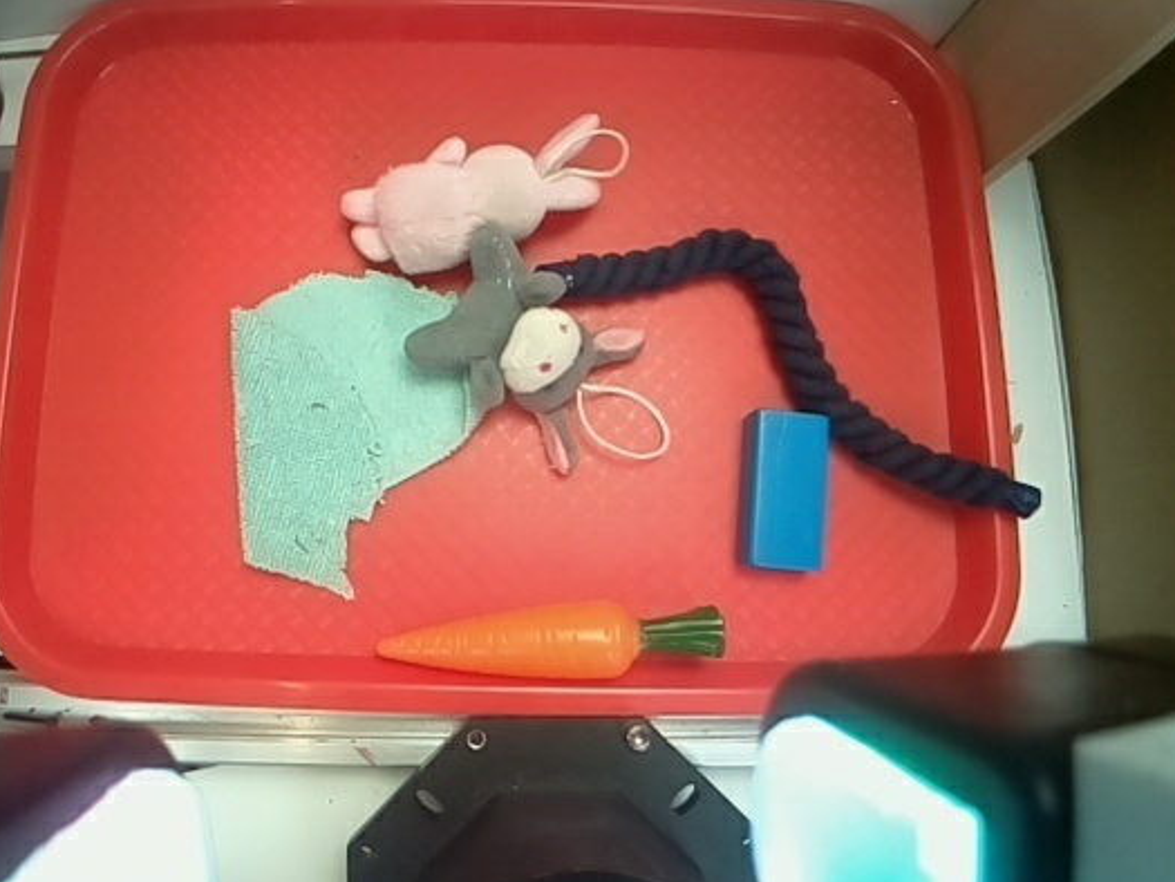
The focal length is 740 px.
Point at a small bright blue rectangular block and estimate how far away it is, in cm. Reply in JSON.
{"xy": [788, 489], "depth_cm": 28.1}
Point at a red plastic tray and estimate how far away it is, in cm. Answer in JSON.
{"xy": [482, 86], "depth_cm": 31.4}
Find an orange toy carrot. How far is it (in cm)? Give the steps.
Position in the image: (515, 641)
Edges: (381, 642), (724, 642)
Size in the image = 724 - 381 = 343 px
Actual size: about 12.6 cm
Depth = focal length * actual size / size in the image = 740 * 12.6 / 343 = 27.2 cm
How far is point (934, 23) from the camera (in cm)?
31.1
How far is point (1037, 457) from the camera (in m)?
0.306
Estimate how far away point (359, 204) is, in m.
0.284
